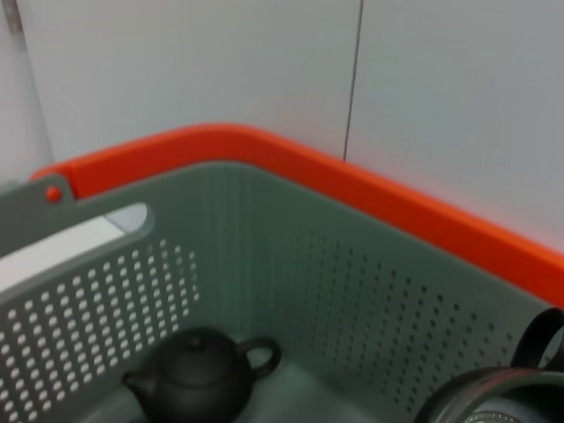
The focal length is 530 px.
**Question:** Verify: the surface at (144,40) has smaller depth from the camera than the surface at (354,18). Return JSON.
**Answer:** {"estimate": false}

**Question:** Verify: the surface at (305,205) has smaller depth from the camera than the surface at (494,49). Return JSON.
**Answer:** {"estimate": false}

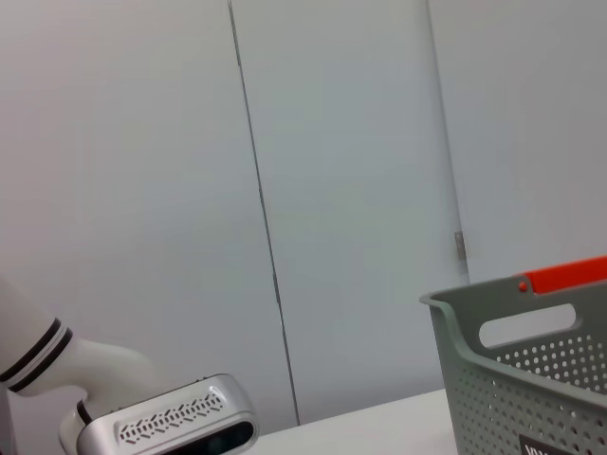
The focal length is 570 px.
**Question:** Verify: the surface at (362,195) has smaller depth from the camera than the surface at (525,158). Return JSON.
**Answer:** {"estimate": false}

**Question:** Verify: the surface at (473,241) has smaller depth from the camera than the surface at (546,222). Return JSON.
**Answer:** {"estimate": false}

